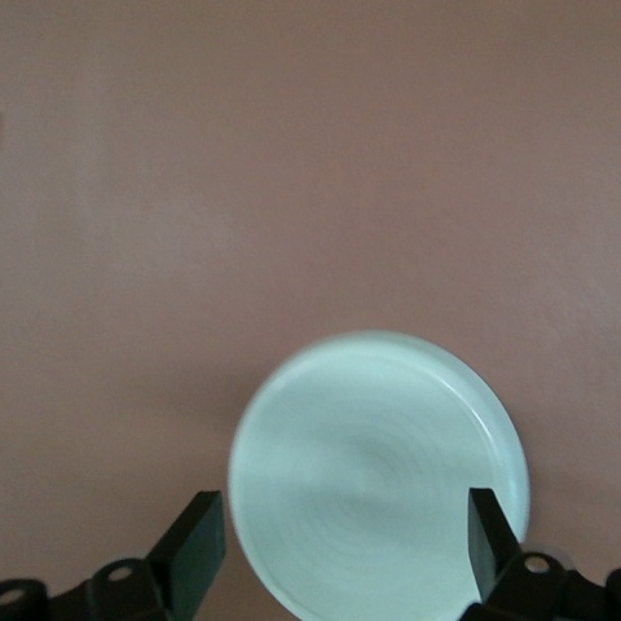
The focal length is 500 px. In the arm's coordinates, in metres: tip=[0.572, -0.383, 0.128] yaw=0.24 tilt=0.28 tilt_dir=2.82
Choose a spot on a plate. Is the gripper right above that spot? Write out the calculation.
Plate: pixel (364, 443)
Going straight down, the gripper lands at: (408, 440)
Error right in the picture ≈ -0.026 m
Error up in the picture ≈ -0.003 m
Picture right, in the arm's axes = (cos(yaw), sin(yaw)) = (cos(0.24), sin(0.24)) = (0.971, 0.238)
Picture up, in the arm's axes = (-sin(yaw), cos(yaw)) = (-0.238, 0.971)
Move = error right · picture right + error up · picture up = -0.026 · (0.971, 0.238) + (-0.003) · (-0.238, 0.971) = (-0.025, -0.009) m
Goal = tip + move = (0.572, -0.383) + (-0.025, -0.009) = (0.547, -0.392) m
Length of the move = √((-0.025)² + (-0.009)²) = 0.027 m
Lined up (within 0.02 m)? 0.027 ≥ 0.02, so no
